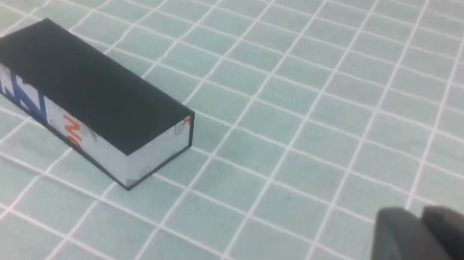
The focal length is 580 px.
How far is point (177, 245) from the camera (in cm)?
38.3
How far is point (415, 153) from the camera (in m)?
0.467
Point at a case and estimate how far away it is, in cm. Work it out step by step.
Pixel: (92, 99)
Endpoints: (56, 135), (112, 61)
Span in pixels = √((112 - 56)² + (135 - 61)²) = 93 px
Actual span ≈ 7.3 cm
Depth = focal length × actual span / span in pixels = 580 × 7.3 / 93 = 45.5 cm
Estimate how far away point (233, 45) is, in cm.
56.6
